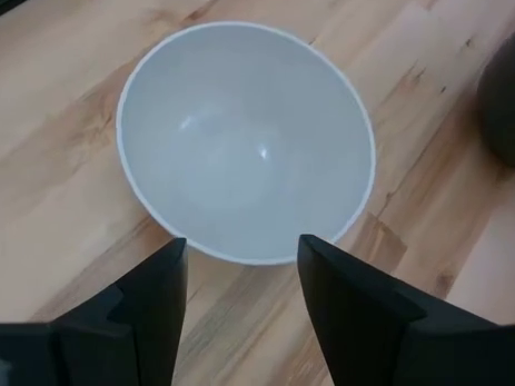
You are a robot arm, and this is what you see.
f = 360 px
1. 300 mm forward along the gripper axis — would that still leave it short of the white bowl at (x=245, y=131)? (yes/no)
no
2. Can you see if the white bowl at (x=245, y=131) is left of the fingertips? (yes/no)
no
